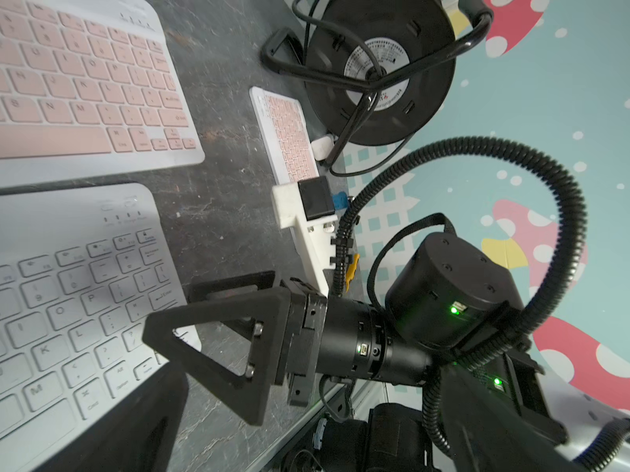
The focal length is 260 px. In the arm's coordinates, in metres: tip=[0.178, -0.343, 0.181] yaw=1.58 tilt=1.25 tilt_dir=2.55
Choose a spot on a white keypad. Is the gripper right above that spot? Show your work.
White keypad: at (38, 290)
Spot straight below the gripper: (88, 370)
Error right in the picture ≈ -0.038 m
Error up in the picture ≈ 0.041 m
Picture right, in the arm's axes = (cos(yaw), sin(yaw)) = (cos(1.58), sin(1.58)) = (-0.009, 1.000)
Picture up, in the arm's axes = (-sin(yaw), cos(yaw)) = (-1.000, -0.009)
Move = error right × picture right + error up × picture up = -0.038 × (-0.009, 1.000) + 0.041 × (-1.000, -0.009) = (-0.041, -0.038) m
Goal = tip + move = (0.178, -0.343) + (-0.041, -0.038) = (0.137, -0.381) m
Distance to move = √((-0.041)² + (-0.038)²) = 0.056 m
Lined up (within 0.02 m)? 0.056 ≥ 0.02, so no
